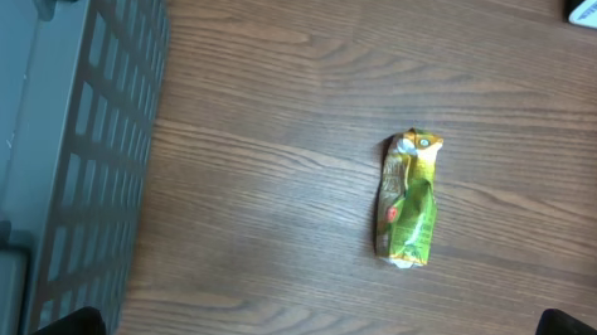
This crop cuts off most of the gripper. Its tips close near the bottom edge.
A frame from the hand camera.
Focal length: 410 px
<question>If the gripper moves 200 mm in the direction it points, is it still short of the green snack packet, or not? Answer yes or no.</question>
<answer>Yes.</answer>
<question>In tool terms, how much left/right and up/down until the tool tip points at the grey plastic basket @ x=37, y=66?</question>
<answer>119 mm left, then 42 mm up.</answer>
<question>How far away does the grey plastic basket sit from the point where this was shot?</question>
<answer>174 mm.</answer>
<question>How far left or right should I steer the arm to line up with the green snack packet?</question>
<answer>88 mm right.</answer>
